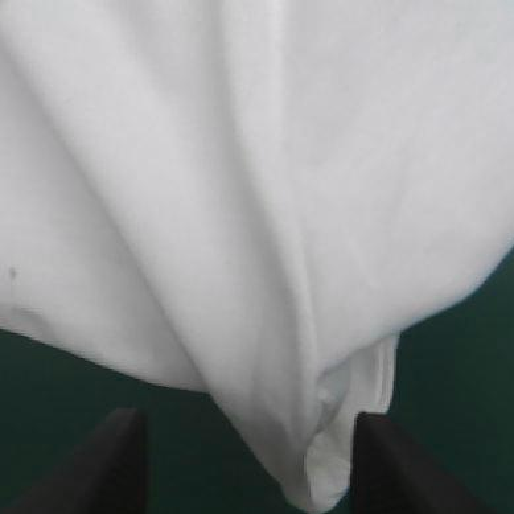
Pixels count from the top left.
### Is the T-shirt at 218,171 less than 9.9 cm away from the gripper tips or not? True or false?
True.

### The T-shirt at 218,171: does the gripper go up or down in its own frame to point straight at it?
Up.

